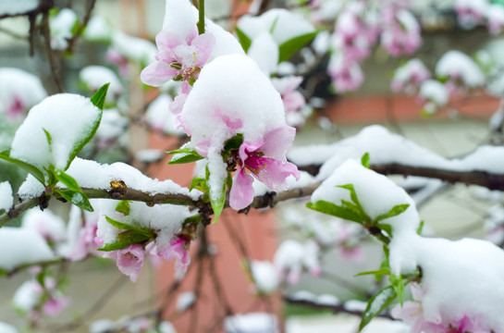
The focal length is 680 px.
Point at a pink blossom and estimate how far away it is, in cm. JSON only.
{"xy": [263, 166], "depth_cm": 25.9}
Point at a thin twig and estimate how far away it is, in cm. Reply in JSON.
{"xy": [51, 51], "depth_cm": 45.4}
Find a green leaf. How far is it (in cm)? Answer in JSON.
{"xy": [95, 125], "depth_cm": 26.3}
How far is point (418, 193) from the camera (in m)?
0.609
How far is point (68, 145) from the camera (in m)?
0.261
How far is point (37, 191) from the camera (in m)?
0.263
